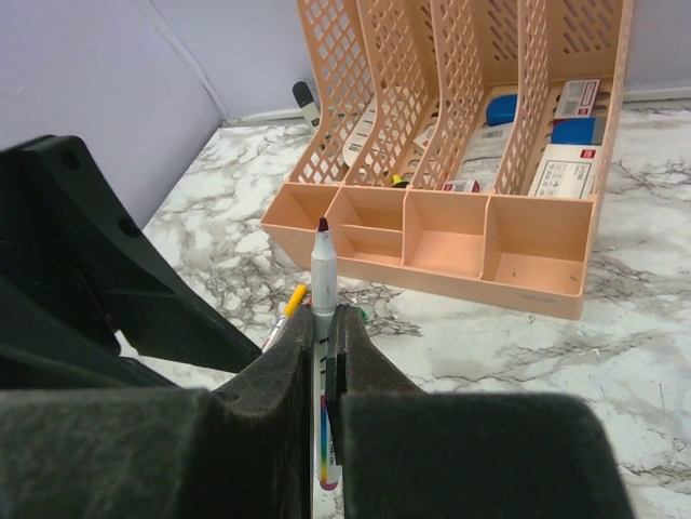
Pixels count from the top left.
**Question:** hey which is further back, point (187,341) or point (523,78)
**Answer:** Point (523,78).

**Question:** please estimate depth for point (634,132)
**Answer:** 46.0cm.

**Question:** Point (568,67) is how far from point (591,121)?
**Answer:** 9.4cm.

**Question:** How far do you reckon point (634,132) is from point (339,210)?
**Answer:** 33.4cm.

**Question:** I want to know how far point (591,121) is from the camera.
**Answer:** 46.0cm.

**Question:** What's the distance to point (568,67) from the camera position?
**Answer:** 50.7cm.

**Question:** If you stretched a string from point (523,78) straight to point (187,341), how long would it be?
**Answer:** 39.3cm.

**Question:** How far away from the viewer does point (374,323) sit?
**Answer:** 45.1cm.

